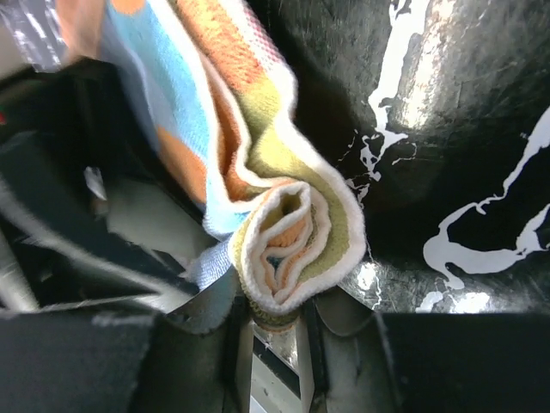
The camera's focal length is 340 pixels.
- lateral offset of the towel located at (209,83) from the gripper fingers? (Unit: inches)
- My estimate is 0.8 inches left.
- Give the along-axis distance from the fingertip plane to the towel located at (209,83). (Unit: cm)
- Around 2.2 centimetres forward.
